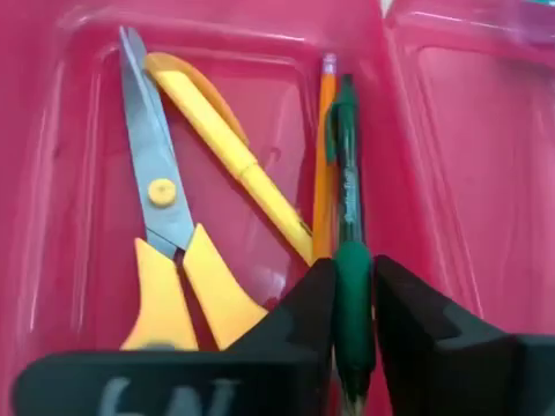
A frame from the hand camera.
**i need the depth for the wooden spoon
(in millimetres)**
I don't see any wooden spoon in this image.

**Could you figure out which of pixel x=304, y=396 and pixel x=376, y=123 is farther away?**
Pixel x=376, y=123.

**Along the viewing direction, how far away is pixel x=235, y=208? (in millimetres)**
Around 149 millimeters.

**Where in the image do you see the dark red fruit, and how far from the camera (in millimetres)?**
I can't see the dark red fruit here.

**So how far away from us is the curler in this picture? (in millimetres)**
I don't see the curler anywhere in the frame.

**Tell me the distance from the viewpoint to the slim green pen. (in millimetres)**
Around 121 millimeters.

